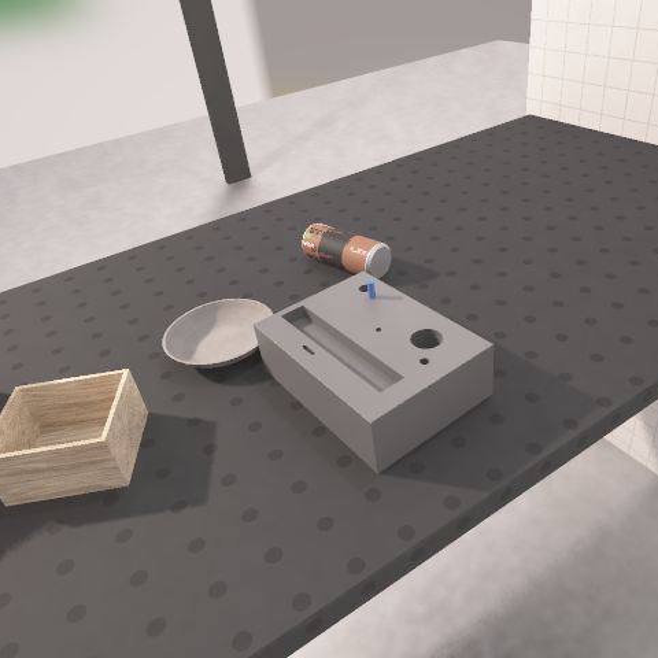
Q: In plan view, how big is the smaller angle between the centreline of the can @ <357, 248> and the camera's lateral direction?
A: 44°
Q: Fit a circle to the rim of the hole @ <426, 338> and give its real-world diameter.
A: 3.3 centimeters
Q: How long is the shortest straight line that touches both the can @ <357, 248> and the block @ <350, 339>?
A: 6.8 centimeters
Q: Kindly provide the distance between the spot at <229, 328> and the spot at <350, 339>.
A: 21.9 centimeters
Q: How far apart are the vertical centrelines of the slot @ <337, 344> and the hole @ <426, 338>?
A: 9.1 centimeters
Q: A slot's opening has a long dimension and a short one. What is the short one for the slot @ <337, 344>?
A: 2.9 centimeters
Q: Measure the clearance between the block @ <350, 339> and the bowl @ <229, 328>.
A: 1.0 centimeters
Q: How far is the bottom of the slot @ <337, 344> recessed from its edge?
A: 1.6 centimeters
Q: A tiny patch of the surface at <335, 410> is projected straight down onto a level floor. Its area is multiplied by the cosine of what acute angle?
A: 90°
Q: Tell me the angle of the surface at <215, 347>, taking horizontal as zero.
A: 0°
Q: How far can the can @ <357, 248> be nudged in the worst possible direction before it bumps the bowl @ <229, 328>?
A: 13.5 centimeters
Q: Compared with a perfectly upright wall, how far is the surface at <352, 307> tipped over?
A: 90°
